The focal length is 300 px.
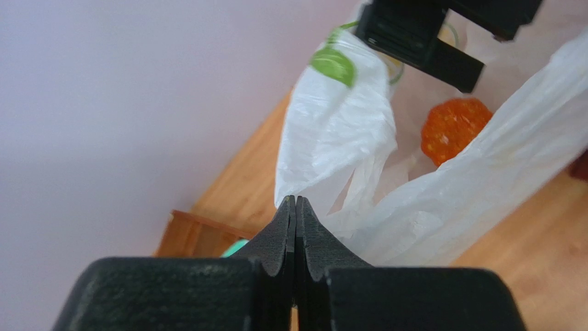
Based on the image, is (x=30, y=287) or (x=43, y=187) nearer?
(x=43, y=187)

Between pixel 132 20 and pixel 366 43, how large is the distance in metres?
0.339

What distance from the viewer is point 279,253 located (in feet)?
0.271

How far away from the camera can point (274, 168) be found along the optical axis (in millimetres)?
499

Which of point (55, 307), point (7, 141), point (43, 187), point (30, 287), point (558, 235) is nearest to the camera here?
point (558, 235)

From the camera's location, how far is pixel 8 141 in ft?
1.236

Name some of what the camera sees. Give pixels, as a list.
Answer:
- plastic bag [345, 138]
- orange fruit [452, 128]

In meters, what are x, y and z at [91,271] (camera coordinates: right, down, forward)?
(-0.024, 0.012, 0.034)

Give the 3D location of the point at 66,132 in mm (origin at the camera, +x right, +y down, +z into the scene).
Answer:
(-319, -49, 406)

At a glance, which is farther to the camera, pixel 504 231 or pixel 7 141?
pixel 7 141

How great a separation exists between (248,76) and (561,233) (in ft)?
1.491

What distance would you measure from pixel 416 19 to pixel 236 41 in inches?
13.51

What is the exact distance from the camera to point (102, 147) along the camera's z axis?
17.38 inches

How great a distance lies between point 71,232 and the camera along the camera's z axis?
489 mm

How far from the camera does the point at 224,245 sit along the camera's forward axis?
496mm

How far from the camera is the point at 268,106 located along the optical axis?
1.806ft

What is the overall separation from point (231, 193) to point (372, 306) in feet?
1.705

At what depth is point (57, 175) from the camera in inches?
16.93
